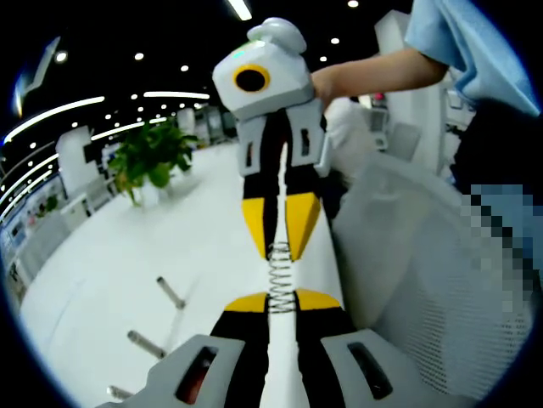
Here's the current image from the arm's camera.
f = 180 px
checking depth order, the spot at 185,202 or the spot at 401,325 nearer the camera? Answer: Looks like the spot at 401,325.
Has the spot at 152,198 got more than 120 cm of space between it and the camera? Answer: nope
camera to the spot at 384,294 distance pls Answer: I'd say 16.4 cm.
